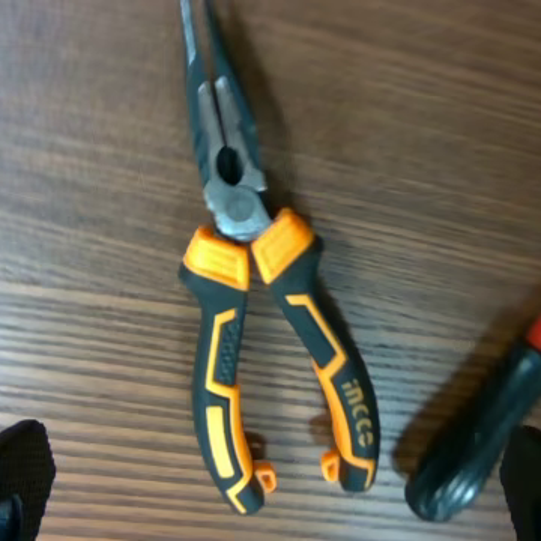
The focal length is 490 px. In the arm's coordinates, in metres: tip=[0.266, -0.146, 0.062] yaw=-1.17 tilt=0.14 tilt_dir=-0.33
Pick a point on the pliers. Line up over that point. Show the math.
Pliers: at (280, 239)
Where the gripper would land: (258, 305)
Offset right in the image ~ 0.005 m
Offset up in the image ~ 0.027 m
Image right, in the arm's axes = (cos(yaw), sin(yaw)) = (cos(-1.17), sin(-1.17)) = (0.390, -0.921)
Image up, in the arm's axes = (-sin(yaw), cos(yaw)) = (0.921, 0.390)
Move = offset right * image right + offset up * image up = 0.005 * (0.390, -0.921) + 0.027 * (0.921, 0.390) = (0.027, 0.006) m
Target = tip + move = (0.266, -0.146) + (0.027, 0.006) = (0.293, -0.140) m
Length of the move = sqrt(0.027**2 + 0.006**2) = 0.028 m
Already lined up (within 0.02 m)? 0.028 >= 0.02, so no
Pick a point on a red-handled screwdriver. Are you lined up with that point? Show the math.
Red-handled screwdriver: at (444, 486)
Where the gripper would land: (258, 305)
Offset right in the image ~ 0.063 m
Offset up in the image ~ -0.062 m
Image right, in the arm's axes = (cos(yaw), sin(yaw)) = (cos(-1.17), sin(-1.17)) = (0.390, -0.921)
Image up, in the arm's axes = (-sin(yaw), cos(yaw)) = (0.921, 0.390)
Move = offset right * image right + offset up * image up = 0.063 * (0.390, -0.921) + (-0.062) * (0.921, 0.390) = (-0.033, -0.082) m
Target = tip + move = (0.266, -0.146) + (-0.033, -0.082) = (0.233, -0.228) m
Length of the move = sqrt((-0.033)**2 + (-0.082)**2) = 0.088 m
Lined up (within 0.02 m)? 0.088 >= 0.02, so no
